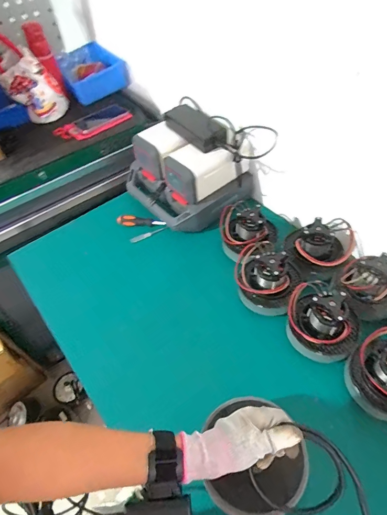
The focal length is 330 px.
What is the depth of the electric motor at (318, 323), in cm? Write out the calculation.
Edge pixels: (321, 281), (321, 363)
True span ≈ 14.9 cm
Span in the image = 363 − 281 = 82 px
Depth = focal length × true span / span in the image = 330 × 14.9 / 82 = 60.0 cm
